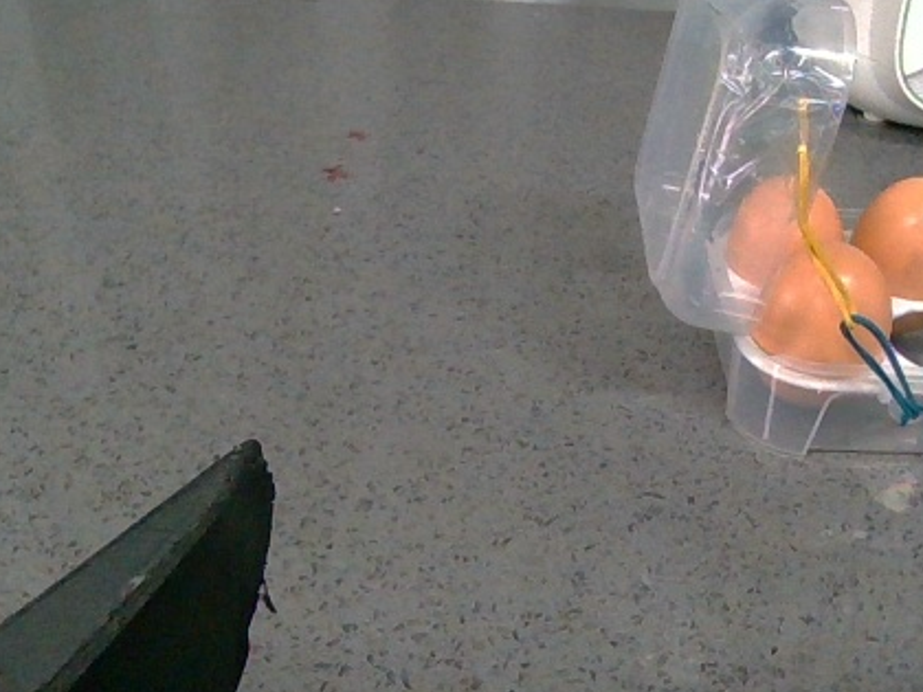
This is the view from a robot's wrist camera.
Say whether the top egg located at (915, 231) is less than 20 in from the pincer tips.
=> Yes
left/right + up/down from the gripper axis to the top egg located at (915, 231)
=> 4.5 in right; 2.4 in down
